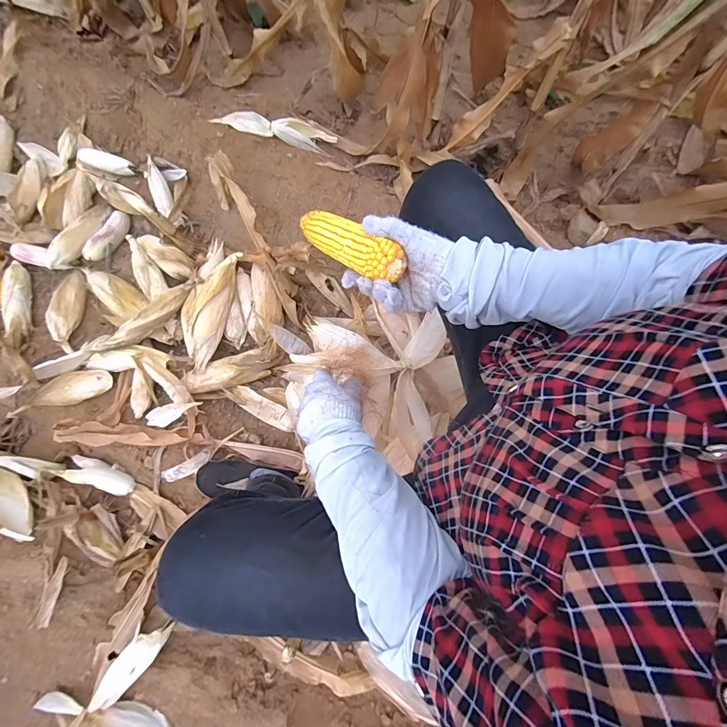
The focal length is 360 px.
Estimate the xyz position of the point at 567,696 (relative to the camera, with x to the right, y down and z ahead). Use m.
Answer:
(0.096, 0.156, 0.176)

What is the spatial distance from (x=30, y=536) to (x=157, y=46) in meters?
1.537

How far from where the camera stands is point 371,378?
2.598ft

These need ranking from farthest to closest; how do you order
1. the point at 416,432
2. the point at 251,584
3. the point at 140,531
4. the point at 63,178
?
the point at 63,178
the point at 140,531
the point at 416,432
the point at 251,584

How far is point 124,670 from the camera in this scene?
688mm

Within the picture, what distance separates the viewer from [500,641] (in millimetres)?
243

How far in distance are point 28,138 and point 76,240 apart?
0.499 metres

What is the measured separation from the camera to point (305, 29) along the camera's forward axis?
3.963ft

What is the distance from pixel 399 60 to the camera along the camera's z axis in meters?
0.960

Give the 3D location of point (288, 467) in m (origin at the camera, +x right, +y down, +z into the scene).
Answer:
(-0.177, 0.246, 0.856)

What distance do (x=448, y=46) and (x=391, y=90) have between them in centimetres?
26.4

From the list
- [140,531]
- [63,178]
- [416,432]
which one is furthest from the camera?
[63,178]

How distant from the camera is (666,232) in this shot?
1.011 metres

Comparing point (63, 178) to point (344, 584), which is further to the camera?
point (63, 178)

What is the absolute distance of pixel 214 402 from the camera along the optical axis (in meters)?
0.911

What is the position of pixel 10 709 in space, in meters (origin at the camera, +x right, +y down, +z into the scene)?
(-0.740, 0.724, 0.754)

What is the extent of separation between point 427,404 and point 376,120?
0.931 metres

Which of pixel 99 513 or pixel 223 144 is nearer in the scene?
pixel 99 513

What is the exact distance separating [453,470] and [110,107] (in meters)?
1.433

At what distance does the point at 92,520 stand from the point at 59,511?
10.2 cm

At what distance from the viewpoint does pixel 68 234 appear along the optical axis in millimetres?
969

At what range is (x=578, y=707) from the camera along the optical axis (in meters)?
0.170
